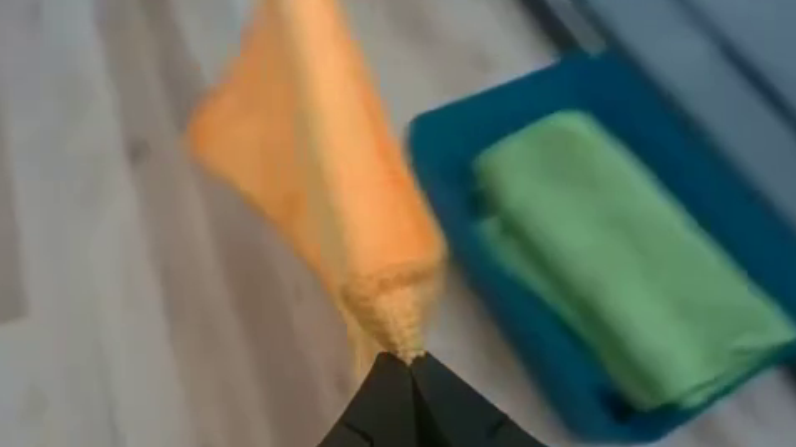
- Give the true size of the green towel along its longest axis. Report lengths in m.
- 0.208 m.
- the green towel, width
Report lengths in m.
- 0.107 m.
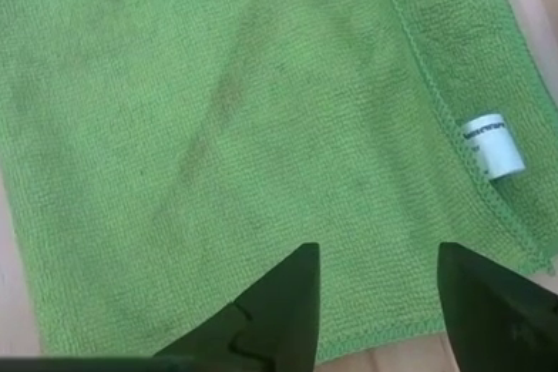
- Give the true size of the small white tag located at 486,134 along its longest axis. Report lengths in m.
- 0.022 m.
- the small white tag located at 486,134, width
Report lengths in m.
- 0.014 m.
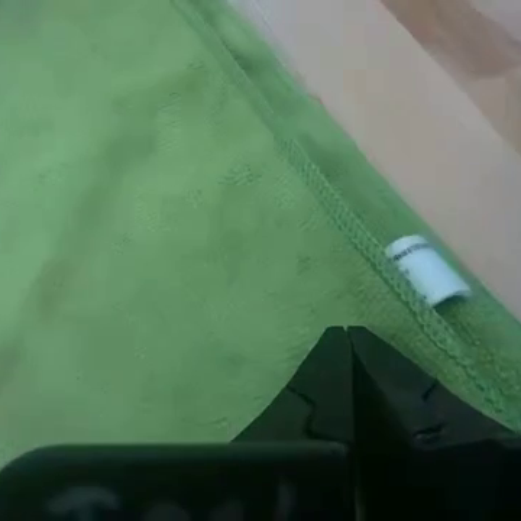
- the white tag, width
Report lengths in m.
- 0.011 m.
